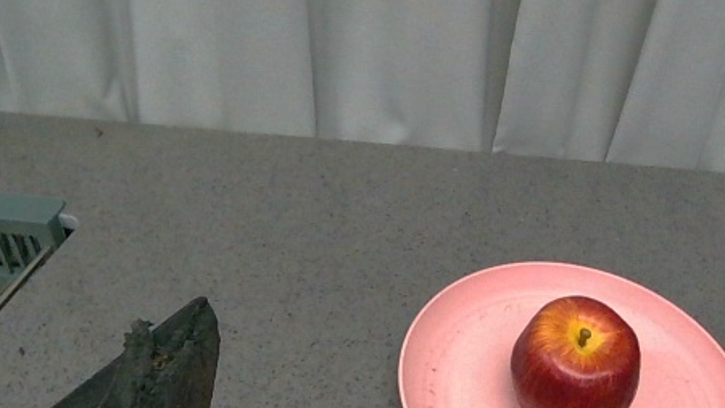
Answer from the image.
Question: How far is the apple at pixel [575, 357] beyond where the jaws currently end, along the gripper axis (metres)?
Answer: 0.202

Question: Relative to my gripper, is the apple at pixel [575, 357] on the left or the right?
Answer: right

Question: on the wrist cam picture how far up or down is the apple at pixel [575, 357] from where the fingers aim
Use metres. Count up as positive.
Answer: -0.200

